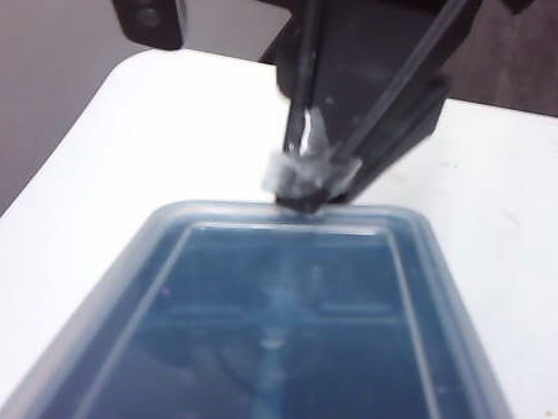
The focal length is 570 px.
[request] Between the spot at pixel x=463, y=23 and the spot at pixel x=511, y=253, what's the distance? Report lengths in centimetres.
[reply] Approx. 24.5 cm.
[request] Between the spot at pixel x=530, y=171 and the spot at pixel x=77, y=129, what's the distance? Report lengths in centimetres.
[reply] Approx. 34.7 cm.
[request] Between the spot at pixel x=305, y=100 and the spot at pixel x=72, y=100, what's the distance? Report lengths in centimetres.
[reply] Approx. 81.8 cm.
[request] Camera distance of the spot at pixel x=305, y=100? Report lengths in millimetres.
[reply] Approx. 144 mm.
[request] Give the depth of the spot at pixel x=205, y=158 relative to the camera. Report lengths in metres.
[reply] Approx. 0.435 m.
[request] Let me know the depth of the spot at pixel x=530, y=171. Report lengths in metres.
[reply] Approx. 0.415 m.
